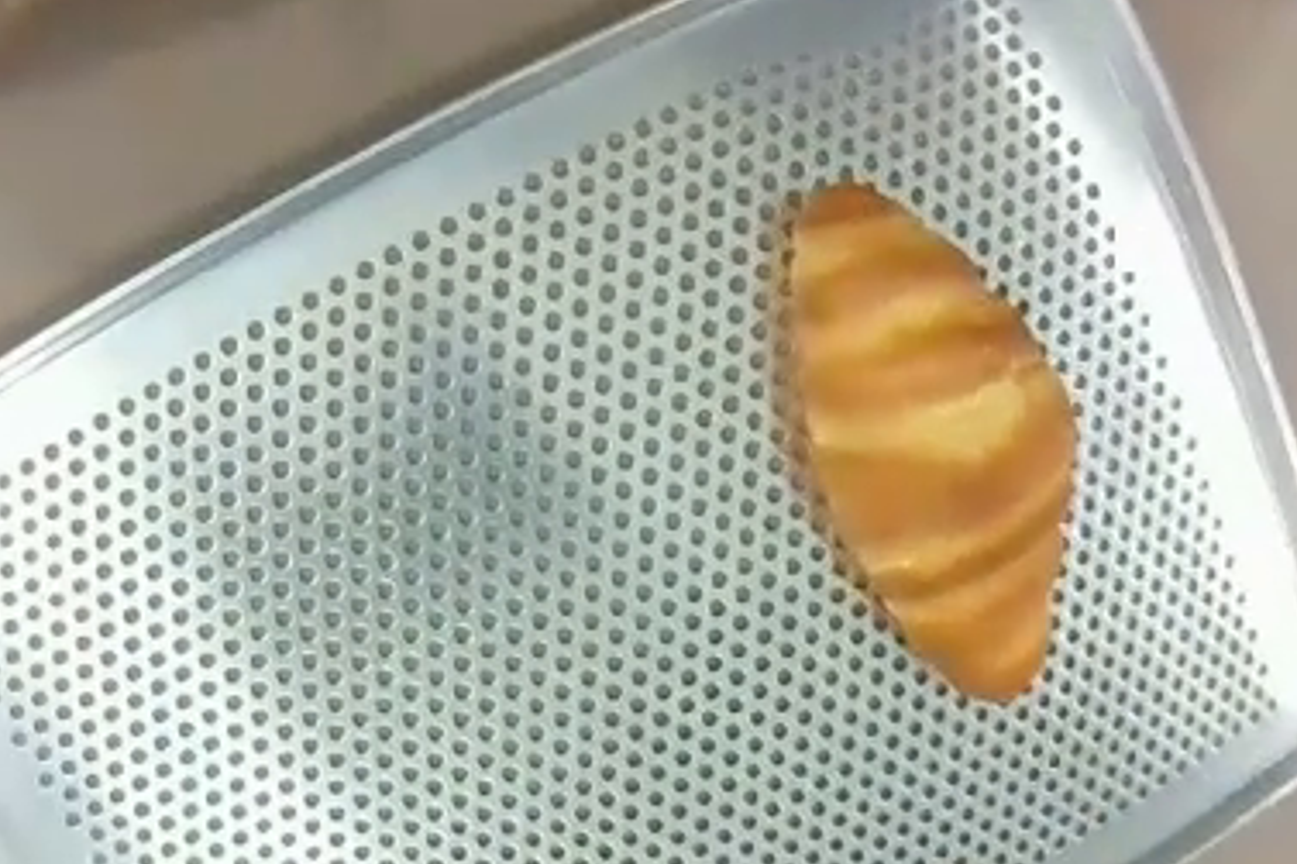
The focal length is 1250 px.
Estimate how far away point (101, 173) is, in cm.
29.7
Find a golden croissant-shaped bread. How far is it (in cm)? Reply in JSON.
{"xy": [930, 401], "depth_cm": 29.0}
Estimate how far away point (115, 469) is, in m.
0.313
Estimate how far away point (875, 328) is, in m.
0.293
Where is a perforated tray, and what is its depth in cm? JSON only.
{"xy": [373, 580], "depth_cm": 32.8}
